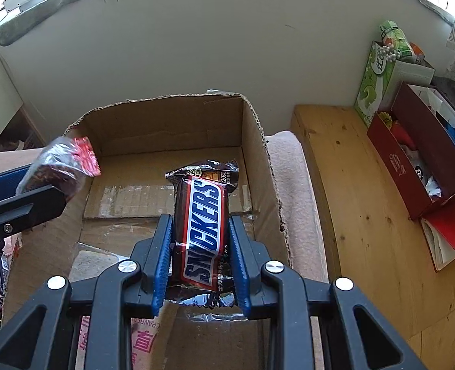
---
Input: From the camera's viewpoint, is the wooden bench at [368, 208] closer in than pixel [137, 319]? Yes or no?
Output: no
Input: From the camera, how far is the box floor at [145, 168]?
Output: 225 mm
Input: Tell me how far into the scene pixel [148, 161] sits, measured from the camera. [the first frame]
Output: 231 mm
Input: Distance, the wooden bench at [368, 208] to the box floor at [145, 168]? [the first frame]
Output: 488 mm
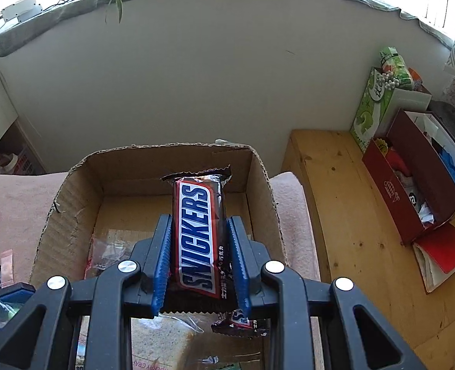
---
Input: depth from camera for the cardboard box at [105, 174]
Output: 211 mm
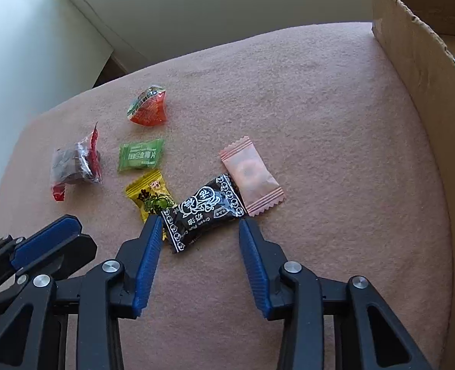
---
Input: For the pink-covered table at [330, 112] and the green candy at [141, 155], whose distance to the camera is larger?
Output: the green candy
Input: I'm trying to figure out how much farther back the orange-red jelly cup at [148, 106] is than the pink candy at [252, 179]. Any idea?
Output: 42 mm
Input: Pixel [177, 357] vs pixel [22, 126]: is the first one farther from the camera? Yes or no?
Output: no
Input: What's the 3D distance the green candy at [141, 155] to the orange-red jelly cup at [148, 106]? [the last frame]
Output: 40 mm
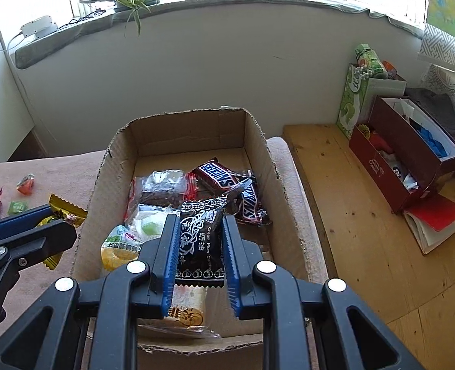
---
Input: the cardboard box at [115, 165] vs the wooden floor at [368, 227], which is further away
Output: the wooden floor
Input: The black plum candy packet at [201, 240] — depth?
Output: 116 mm
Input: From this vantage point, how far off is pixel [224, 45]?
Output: 581 mm
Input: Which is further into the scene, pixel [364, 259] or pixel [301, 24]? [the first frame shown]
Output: pixel [301, 24]
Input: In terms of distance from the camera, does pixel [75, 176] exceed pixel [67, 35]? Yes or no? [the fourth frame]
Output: no
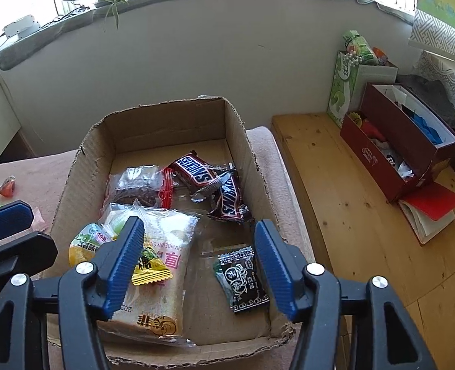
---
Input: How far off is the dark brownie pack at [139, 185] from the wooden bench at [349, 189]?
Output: 541 mm
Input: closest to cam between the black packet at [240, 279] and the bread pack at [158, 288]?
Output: the bread pack
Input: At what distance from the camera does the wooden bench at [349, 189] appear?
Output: 569 mm
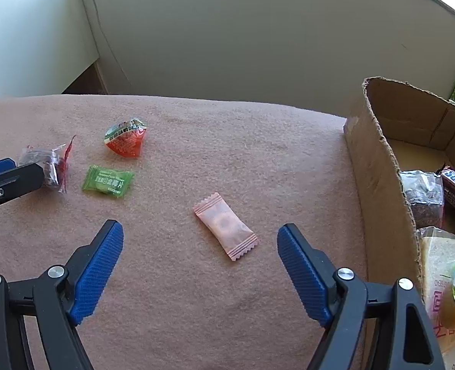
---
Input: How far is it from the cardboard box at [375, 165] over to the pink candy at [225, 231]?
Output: 108 mm
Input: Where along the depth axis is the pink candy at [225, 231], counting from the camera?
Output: 154 mm
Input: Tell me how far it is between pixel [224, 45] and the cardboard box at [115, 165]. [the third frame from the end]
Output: 511 mm
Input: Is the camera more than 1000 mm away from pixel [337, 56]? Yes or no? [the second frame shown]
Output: no
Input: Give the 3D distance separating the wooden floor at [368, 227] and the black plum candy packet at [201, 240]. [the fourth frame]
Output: 556 mm
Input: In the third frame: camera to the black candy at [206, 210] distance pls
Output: 131 mm
